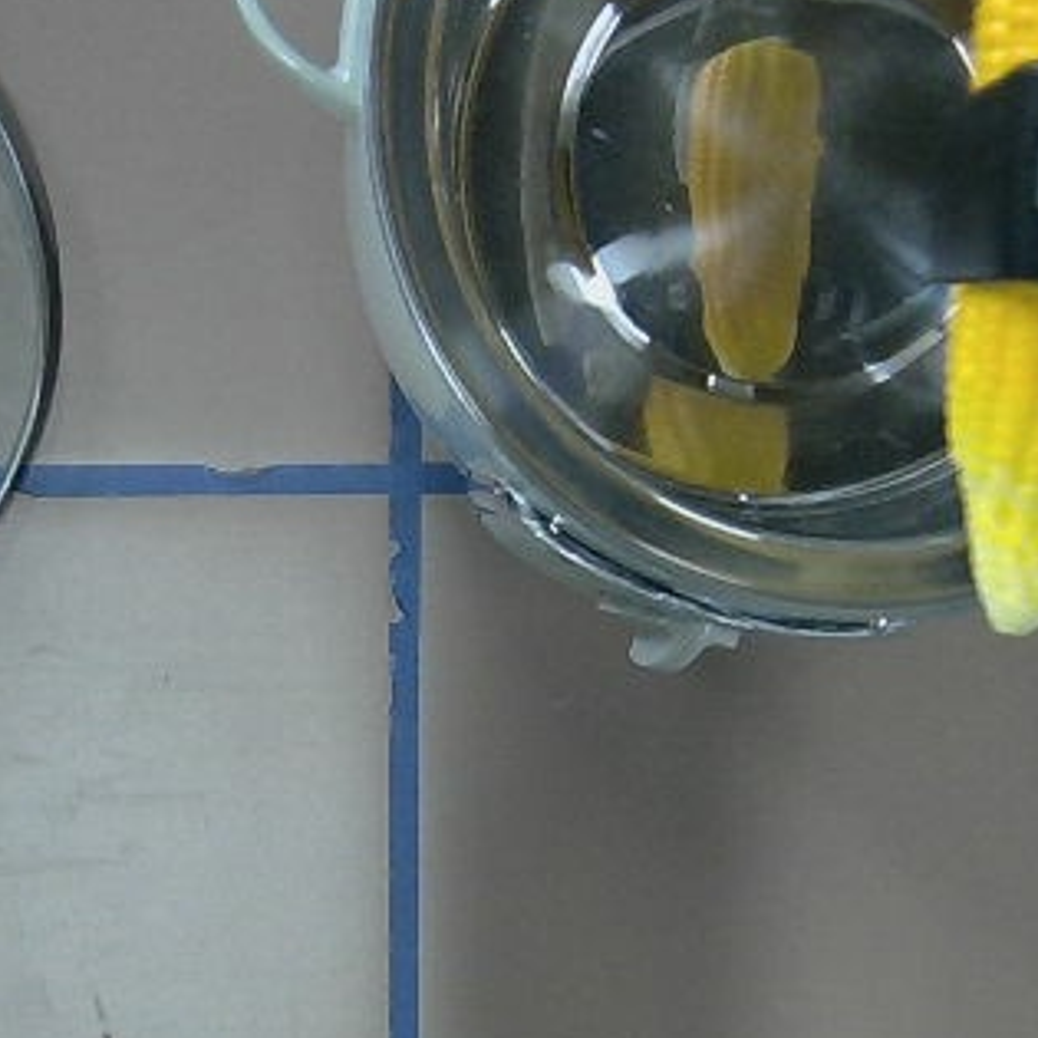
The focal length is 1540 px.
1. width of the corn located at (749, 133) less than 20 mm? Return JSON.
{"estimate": false}
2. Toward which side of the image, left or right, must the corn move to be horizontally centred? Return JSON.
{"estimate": "left"}
